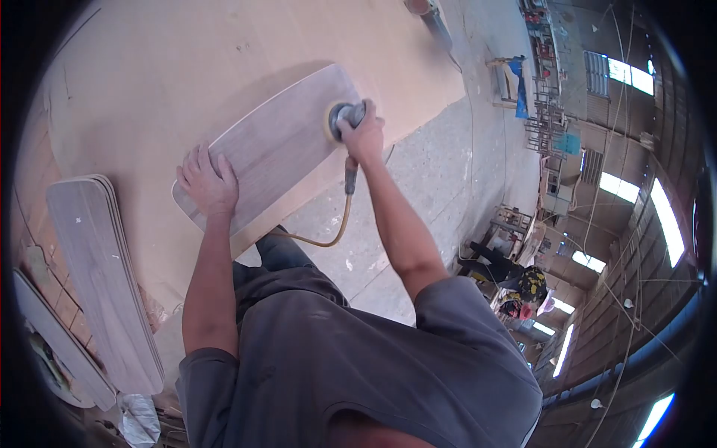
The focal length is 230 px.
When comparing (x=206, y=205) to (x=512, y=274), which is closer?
(x=206, y=205)

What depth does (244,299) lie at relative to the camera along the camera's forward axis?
44.8 centimetres

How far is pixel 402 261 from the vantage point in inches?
14.31

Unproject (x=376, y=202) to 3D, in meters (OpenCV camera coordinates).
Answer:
(0.023, -0.039, 0.394)

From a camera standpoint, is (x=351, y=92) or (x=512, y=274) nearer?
(x=351, y=92)

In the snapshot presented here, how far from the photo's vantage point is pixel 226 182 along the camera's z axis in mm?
349

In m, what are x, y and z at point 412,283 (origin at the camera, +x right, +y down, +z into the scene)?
(0.077, 0.092, 0.350)

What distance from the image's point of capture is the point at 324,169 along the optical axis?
1.866 feet

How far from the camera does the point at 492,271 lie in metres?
2.95

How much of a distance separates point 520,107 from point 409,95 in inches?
118.91

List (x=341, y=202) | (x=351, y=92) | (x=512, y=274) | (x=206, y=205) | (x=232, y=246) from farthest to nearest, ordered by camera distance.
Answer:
(x=512, y=274) → (x=341, y=202) → (x=351, y=92) → (x=232, y=246) → (x=206, y=205)

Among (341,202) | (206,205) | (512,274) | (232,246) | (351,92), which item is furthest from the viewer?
(512,274)

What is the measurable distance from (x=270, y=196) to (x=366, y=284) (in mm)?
1667

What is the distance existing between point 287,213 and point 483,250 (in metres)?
3.90

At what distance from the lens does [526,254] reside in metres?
2.95

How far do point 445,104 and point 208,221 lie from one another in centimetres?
92.2

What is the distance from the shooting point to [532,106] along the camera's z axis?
2476 millimetres

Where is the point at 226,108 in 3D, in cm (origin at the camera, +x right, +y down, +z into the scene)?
(-28.5, -24.3, 36.7)

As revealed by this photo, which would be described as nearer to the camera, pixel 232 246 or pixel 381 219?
pixel 381 219

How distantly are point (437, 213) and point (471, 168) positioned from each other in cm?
102.0

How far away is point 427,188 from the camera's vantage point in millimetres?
2177

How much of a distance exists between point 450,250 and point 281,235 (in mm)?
2726

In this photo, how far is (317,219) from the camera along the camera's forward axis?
1465mm
